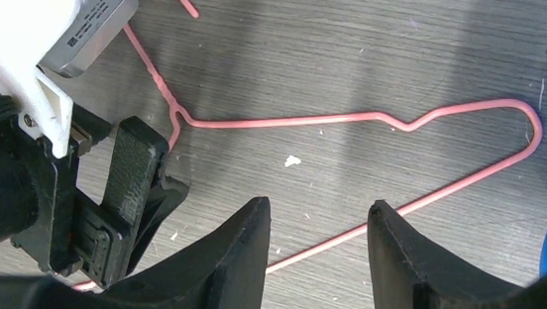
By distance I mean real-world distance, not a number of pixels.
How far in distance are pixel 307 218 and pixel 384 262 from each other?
182 millimetres

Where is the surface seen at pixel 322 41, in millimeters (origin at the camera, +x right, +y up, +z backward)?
(31, 69, -261)

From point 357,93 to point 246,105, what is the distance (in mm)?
73

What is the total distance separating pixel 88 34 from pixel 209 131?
4.99 inches

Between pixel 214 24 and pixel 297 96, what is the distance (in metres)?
0.07

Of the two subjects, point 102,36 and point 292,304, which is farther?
point 292,304

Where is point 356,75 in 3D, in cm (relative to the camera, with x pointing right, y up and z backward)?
(5.1, 4.8, -25.7)

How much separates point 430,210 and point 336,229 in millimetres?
61

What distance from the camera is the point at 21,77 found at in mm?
182

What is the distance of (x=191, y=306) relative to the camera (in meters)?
0.06

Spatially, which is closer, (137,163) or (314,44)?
(137,163)

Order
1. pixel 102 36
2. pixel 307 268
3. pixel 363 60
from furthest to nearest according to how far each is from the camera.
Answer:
1. pixel 307 268
2. pixel 363 60
3. pixel 102 36

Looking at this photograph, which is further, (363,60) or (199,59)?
(199,59)

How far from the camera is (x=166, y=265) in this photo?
0.09 m

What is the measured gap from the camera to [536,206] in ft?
0.76

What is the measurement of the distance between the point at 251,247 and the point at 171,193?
16.5 centimetres

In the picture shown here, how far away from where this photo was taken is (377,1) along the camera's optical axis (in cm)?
24.7

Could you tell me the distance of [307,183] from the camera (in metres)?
0.28

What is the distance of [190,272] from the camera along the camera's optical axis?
85 millimetres

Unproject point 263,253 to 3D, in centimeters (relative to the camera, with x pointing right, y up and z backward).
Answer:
(-0.3, -3.0, -13.1)

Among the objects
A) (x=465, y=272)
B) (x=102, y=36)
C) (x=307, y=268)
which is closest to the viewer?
(x=465, y=272)

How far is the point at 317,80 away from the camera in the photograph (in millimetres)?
265

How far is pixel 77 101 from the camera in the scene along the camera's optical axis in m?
0.33
